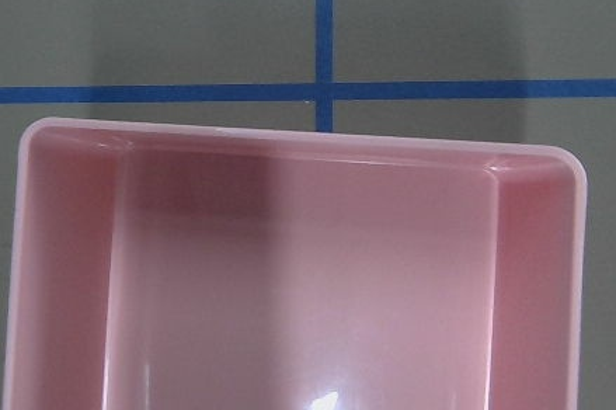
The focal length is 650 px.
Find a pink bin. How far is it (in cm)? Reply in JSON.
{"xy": [240, 302], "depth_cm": 38.3}
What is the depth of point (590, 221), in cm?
36.2
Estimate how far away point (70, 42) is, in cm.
40.5
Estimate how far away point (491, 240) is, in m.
0.366
